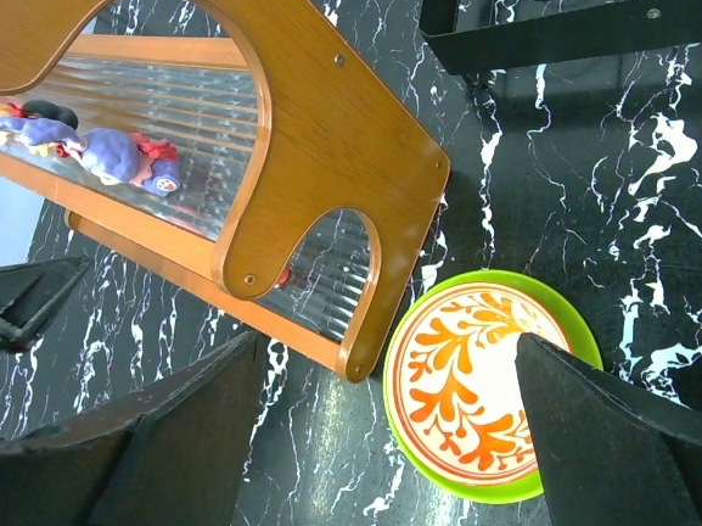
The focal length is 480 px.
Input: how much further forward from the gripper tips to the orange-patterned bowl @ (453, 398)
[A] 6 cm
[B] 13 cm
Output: A
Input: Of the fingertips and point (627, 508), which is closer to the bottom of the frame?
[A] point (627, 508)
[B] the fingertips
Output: A
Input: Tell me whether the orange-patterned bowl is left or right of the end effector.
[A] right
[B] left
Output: A
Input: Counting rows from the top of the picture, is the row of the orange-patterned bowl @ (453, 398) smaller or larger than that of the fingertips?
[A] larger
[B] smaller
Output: A
